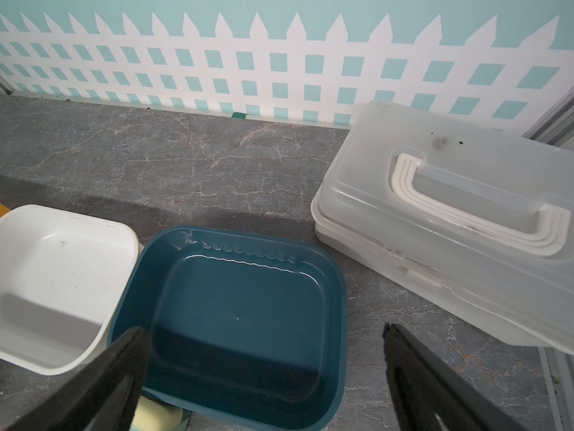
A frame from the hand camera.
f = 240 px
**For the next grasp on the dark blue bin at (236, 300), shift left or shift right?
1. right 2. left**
2. left

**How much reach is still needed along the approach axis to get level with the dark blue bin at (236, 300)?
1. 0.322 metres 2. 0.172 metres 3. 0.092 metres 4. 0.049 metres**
2. 0.172 metres

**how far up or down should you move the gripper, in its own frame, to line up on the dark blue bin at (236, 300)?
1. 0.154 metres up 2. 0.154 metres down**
2. 0.154 metres down

